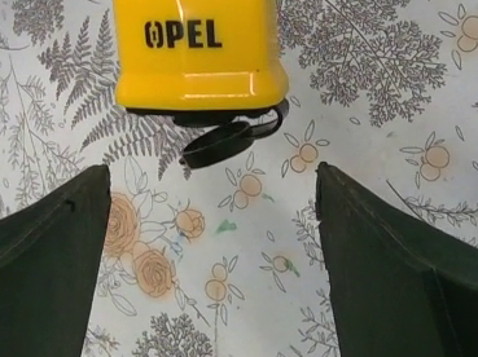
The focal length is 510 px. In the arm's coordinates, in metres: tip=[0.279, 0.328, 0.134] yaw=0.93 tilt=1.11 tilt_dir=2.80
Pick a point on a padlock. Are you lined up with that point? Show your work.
Padlock: at (197, 40)
Where the gripper would land, going straight down: (212, 175)
Offset right in the picture ≈ 0.008 m, after correcting for the viewing angle (in raw pixels, the point is left of the landing spot)
Offset up in the picture ≈ 0.035 m
Picture right, in the arm's axes = (cos(yaw), sin(yaw)) = (cos(0.93), sin(0.93)) = (0.598, 0.802)
Picture up, in the arm's axes = (-sin(yaw), cos(yaw)) = (-0.802, 0.598)
Move = offset right * picture right + offset up * picture up = 0.008 * (0.598, 0.802) + 0.035 * (-0.802, 0.598) = (-0.023, 0.027) m
Goal = tip + move = (0.279, 0.328) + (-0.023, 0.027) = (0.256, 0.355) m
Length of the move = sqrt((-0.023)^2 + 0.027^2) = 0.035 m
Lined up (within 0.02 m)? 0.035 >= 0.02, so no
